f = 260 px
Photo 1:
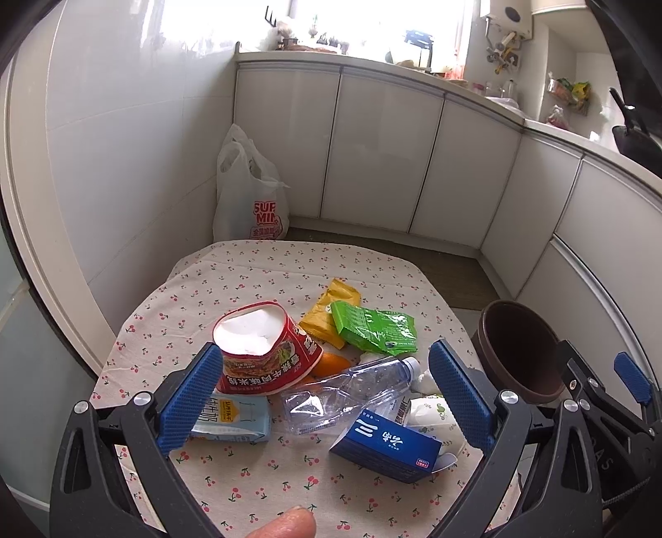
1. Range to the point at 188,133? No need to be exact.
Around 571 mm.
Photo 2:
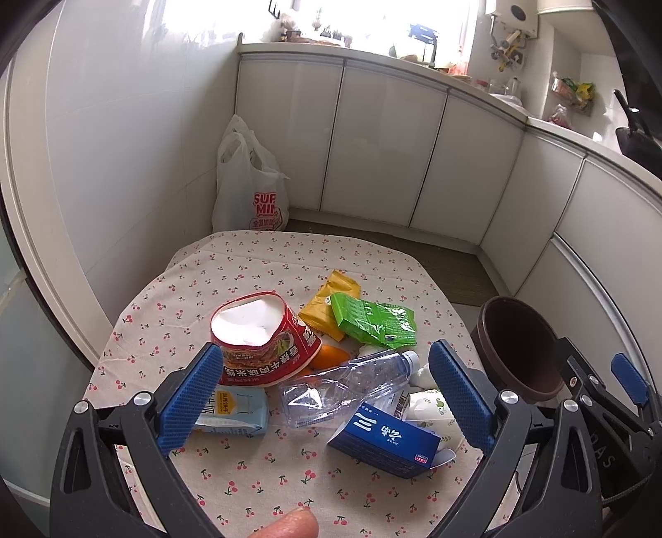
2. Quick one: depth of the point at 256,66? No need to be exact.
Around 682 mm.
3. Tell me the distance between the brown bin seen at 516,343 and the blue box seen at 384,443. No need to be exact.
Around 496 mm.
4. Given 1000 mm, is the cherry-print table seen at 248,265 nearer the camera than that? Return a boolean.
True
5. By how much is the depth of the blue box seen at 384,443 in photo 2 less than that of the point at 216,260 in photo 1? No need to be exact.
286 mm.
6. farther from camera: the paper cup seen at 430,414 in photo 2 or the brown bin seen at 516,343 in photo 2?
The brown bin.
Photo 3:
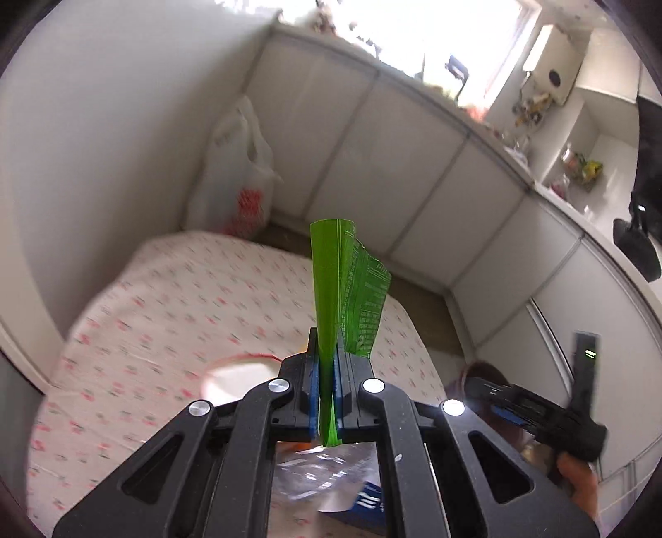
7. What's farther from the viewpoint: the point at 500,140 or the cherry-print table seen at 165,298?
The point at 500,140.
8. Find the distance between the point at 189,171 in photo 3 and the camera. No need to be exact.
Around 637 mm.
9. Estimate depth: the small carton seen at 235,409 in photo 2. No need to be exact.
Around 238 mm.
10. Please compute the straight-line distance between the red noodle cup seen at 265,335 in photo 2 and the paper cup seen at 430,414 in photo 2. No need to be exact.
Around 203 mm.
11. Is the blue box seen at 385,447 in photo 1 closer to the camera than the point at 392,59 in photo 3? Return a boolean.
True
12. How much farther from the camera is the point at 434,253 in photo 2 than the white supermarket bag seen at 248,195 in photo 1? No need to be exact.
295 mm.
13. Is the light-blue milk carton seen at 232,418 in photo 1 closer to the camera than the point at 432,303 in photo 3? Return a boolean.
True
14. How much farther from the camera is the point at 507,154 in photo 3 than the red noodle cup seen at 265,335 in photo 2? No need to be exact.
485 mm.
